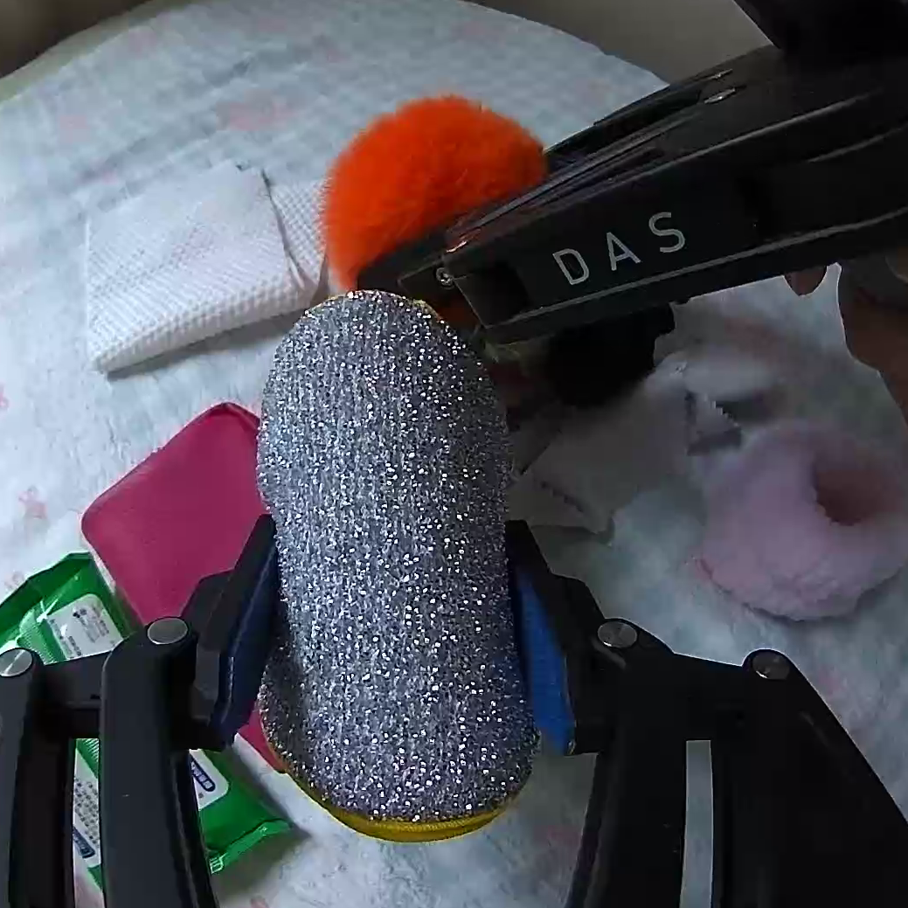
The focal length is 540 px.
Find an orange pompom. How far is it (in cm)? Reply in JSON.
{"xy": [435, 157], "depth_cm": 12.0}
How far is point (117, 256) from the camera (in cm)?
22.3
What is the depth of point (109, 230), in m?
0.233
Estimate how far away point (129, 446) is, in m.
0.188
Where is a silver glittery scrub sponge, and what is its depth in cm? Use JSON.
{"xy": [391, 702], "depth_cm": 7.9}
